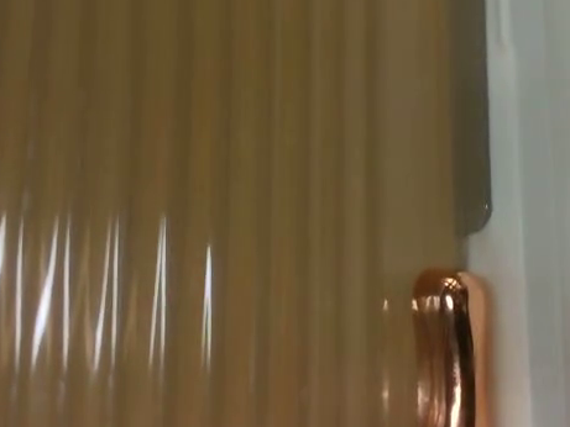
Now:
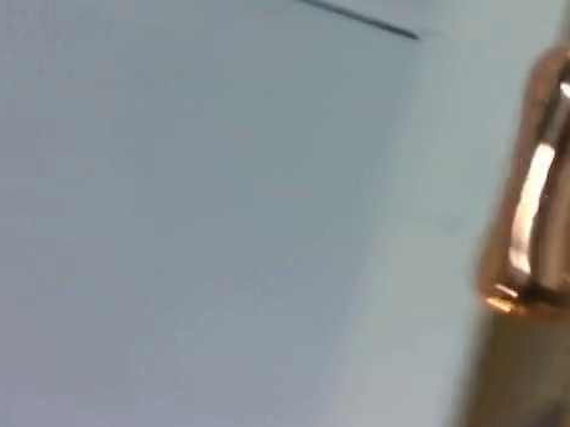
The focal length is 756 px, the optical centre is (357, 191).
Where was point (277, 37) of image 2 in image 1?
out of view
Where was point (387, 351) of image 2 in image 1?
out of view
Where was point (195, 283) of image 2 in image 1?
out of view
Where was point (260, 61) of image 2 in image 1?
out of view
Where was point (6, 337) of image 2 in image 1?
out of view
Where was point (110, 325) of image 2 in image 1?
out of view
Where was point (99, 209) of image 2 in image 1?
out of view
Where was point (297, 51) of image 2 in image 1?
out of view
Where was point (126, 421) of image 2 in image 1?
out of view
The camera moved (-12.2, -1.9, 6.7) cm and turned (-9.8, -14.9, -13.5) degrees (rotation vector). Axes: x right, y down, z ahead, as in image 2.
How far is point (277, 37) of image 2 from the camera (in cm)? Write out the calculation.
Same point in image 1: out of view, so can't triangulate
Depth: about 37.5 cm
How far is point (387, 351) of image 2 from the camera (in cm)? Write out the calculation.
Same point in image 1: out of view, so can't triangulate
Depth: about 51.0 cm
